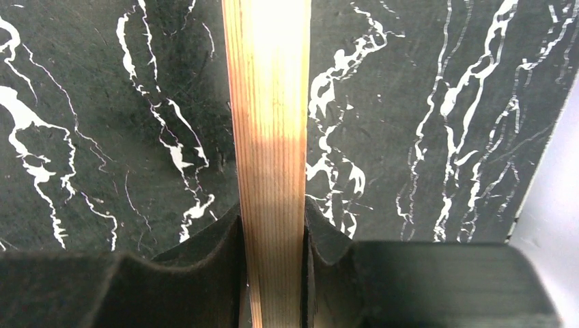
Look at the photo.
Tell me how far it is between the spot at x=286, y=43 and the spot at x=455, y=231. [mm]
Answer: 303 millimetres.
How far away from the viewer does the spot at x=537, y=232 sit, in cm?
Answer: 37.5 centimetres.
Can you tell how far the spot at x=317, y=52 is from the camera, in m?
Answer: 0.167 metres.
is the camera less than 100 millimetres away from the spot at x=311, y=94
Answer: No.
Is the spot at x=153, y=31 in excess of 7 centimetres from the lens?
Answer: Yes.
